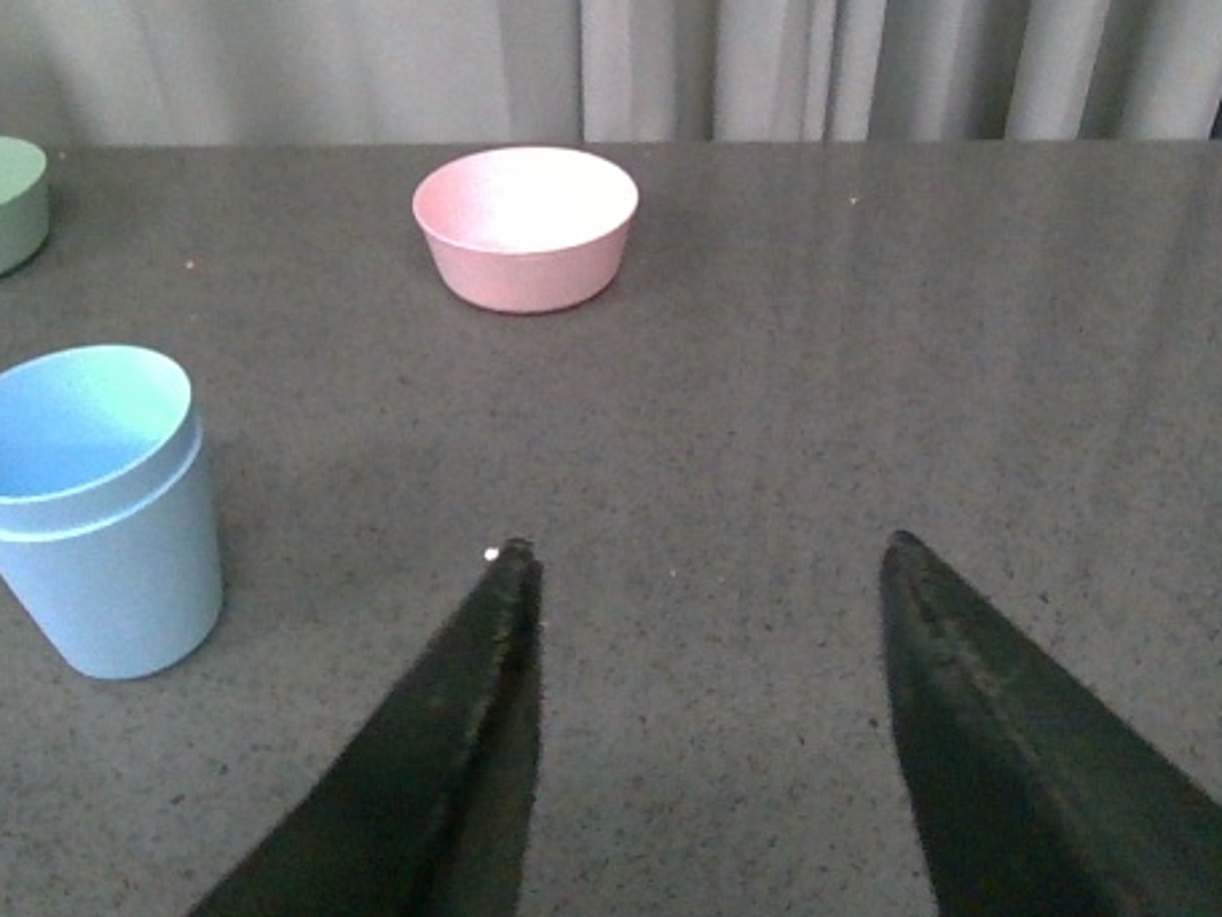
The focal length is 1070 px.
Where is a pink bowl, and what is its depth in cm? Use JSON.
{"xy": [526, 223], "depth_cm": 62.9}
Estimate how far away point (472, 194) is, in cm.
62.0
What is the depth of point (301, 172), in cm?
70.7
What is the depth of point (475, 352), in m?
0.53
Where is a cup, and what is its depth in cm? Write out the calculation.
Pixel: (73, 459)
Edges: (45, 358), (124, 675)
Size in the image = sqrt((124 - 45)**2 + (675 - 358)**2) = 327 px
Real size ~ 11.2 cm
Distance = focal length * real size / size in the image = 1070 * 11.2 / 327 = 36.6 cm
